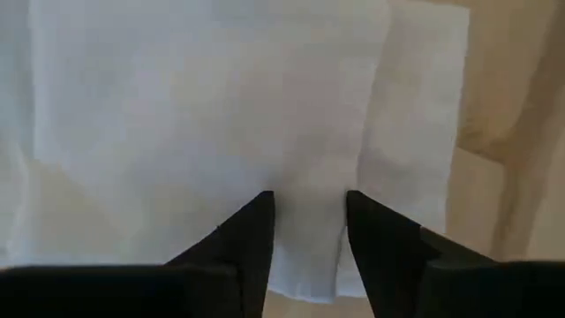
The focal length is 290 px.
[request] Find the distance between the point at <421, 216> and the camera. Report lengths in mm. No need to be exact. Answer in a sentence.
[reply] Seen from the camera, the point at <421, 216> lies at a depth of 108 mm.
[request] Using depth, how far is the point at <291, 121> from the napkin seen at <203, 115> (mm)? No need to be exact. Answer in a sentence. Write 'n/a' for anything that's not in the picture.
[reply] The vector from the point at <291, 121> to the napkin seen at <203, 115> has a length of 34 mm.
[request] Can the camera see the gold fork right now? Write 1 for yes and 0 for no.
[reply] 0
